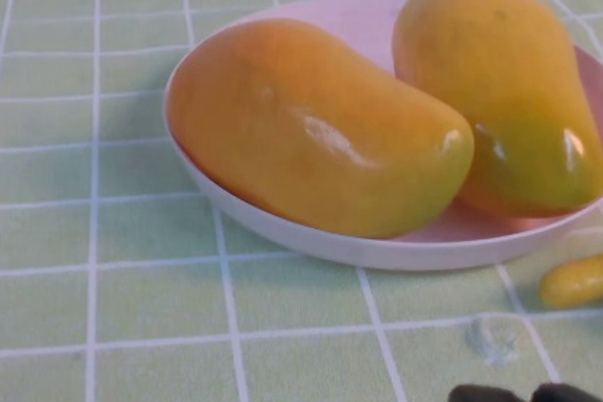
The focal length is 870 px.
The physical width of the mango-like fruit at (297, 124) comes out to 6.3cm.
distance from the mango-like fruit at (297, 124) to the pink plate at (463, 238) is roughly 7.7cm
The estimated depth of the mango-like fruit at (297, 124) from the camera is 29.1cm.
